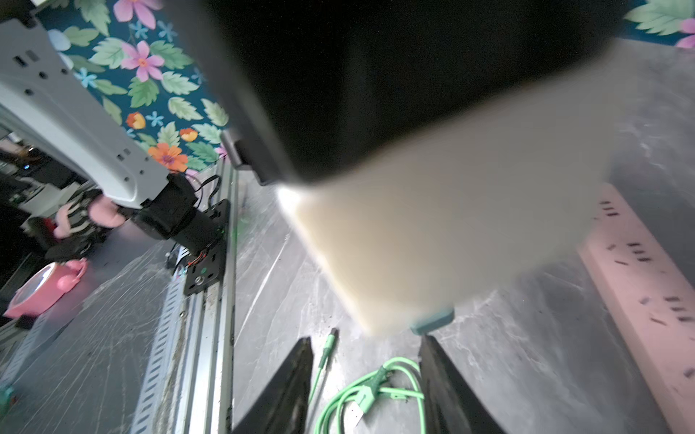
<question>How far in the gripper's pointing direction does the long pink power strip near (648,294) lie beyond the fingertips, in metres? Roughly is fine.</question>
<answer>0.08 m</answer>
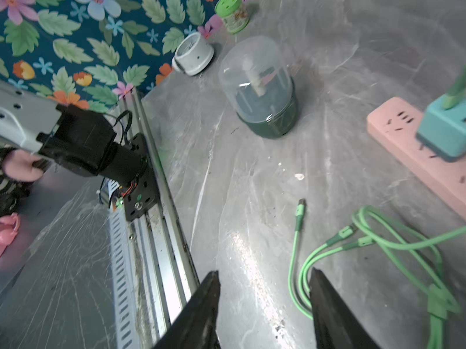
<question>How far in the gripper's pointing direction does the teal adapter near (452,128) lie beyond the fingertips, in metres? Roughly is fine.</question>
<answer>0.10 m</answer>
